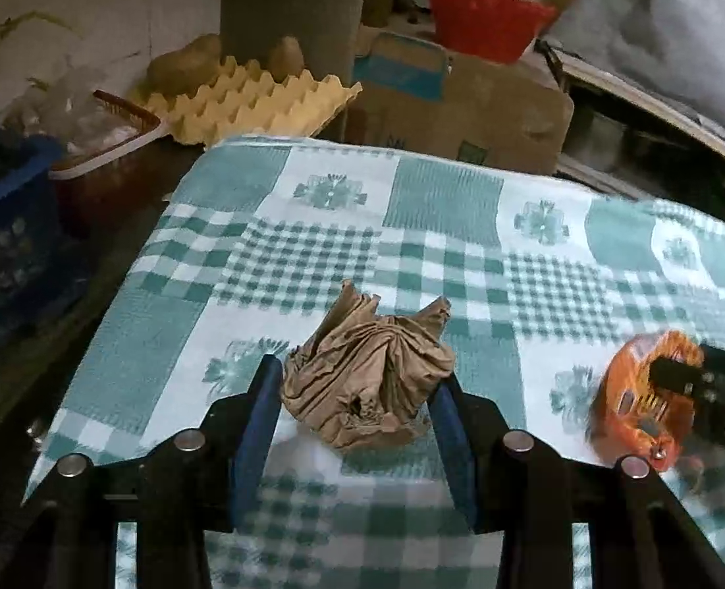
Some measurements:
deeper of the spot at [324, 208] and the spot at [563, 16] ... spot at [563, 16]
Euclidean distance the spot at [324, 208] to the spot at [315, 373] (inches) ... 6.4
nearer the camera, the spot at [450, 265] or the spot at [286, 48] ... spot at [450, 265]
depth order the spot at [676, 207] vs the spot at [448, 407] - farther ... spot at [676, 207]
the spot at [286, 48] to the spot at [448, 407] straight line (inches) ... 23.4
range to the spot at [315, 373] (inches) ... 4.6
